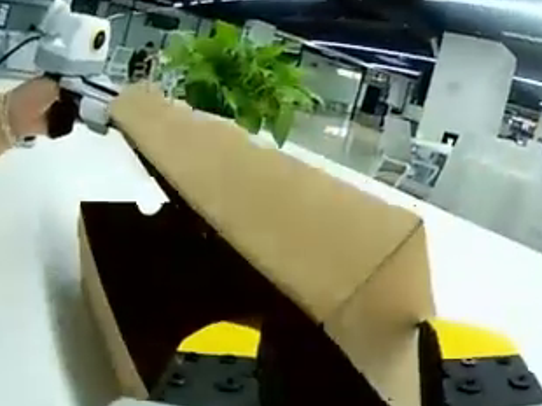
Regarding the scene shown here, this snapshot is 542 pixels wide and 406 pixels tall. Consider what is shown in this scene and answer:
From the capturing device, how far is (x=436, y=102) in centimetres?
472.6

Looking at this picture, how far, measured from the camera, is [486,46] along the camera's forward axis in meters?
4.346

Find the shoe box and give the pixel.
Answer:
(291, 226)

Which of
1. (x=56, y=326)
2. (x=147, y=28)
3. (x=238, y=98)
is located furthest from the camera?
(x=147, y=28)

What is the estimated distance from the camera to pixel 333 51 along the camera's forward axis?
497.8cm

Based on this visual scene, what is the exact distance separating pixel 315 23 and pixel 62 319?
549.3cm

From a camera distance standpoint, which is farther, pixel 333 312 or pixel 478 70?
pixel 478 70

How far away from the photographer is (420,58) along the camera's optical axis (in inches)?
181.92

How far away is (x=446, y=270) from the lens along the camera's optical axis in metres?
0.576

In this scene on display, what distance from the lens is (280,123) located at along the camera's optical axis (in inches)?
31.03

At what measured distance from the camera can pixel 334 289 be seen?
0.282ft

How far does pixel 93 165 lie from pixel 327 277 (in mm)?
695

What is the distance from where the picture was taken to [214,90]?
2.413 ft

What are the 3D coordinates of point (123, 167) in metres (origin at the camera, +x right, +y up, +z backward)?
(-0.305, 0.065, -0.709)

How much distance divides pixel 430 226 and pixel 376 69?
15.140ft

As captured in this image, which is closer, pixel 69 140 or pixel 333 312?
pixel 333 312

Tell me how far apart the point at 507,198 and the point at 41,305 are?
1.128 metres

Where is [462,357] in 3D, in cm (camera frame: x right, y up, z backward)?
(4.5, -4.0, -7.6)
